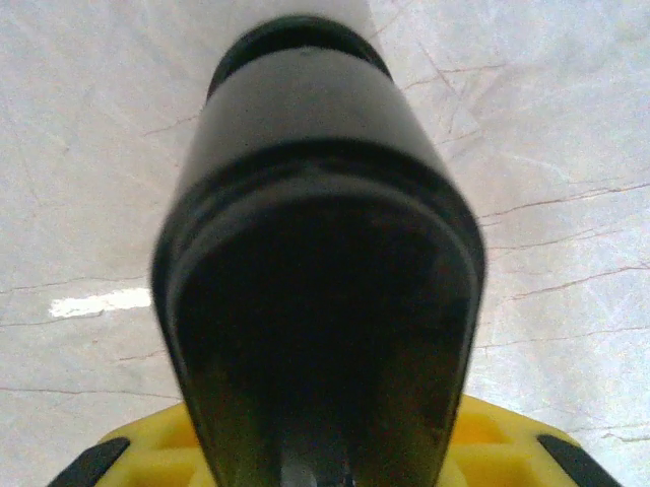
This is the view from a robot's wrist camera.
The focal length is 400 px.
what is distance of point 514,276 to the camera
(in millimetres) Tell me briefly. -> 104 mm from the camera.
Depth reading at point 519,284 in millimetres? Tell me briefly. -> The camera is 105 mm from point 519,284.
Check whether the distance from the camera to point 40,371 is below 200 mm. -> Yes.
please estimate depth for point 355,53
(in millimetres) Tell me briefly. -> Roughly 74 mm from the viewpoint.
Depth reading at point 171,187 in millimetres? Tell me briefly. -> Point 171,187 sits about 85 mm away.
